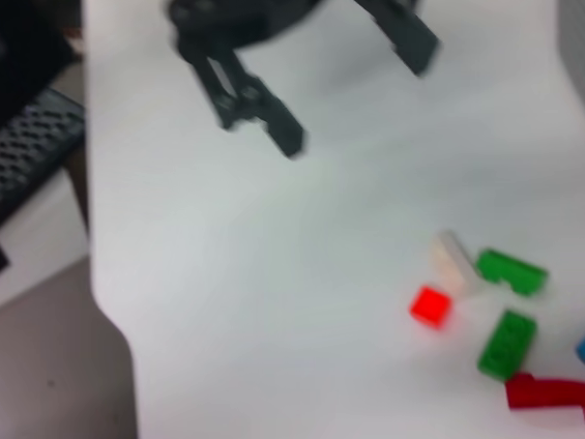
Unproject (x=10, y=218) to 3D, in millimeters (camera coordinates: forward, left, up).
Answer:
(761, 336, 1)

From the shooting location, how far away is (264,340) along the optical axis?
1.131 ft

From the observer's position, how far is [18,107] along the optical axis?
720 mm

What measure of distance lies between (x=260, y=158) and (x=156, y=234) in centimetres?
8.4

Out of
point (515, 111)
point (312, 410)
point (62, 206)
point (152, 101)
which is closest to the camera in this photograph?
point (312, 410)

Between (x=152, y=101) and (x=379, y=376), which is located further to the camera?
(x=152, y=101)

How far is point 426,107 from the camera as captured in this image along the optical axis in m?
0.392

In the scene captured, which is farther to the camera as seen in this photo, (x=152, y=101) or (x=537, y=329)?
(x=152, y=101)

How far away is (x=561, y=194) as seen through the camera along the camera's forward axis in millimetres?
332

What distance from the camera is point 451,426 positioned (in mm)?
290

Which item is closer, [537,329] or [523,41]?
[537,329]

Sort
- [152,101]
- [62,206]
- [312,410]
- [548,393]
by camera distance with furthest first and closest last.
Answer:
1. [62,206]
2. [152,101]
3. [312,410]
4. [548,393]

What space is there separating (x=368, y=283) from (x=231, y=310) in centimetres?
8.1

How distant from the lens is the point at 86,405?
35.92 inches

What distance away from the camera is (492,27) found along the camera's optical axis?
1.339 feet

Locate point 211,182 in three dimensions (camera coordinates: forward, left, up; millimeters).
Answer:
(419, 54, 25)

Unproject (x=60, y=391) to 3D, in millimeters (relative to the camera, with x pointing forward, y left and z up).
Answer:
(863, 313, -233)

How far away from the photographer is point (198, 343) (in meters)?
0.358

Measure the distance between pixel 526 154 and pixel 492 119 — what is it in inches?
1.30

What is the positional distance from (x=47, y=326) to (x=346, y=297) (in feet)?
1.725

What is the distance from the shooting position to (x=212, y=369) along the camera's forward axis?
0.346 m

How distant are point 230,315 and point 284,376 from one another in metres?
0.052

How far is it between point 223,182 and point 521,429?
0.762ft
